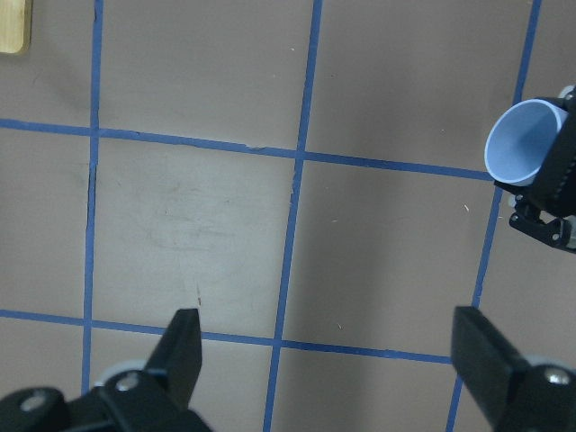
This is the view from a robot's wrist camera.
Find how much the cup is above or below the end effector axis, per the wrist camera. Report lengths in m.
up by 0.063
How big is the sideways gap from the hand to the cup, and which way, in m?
right by 0.183
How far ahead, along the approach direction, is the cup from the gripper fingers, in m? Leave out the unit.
0.231
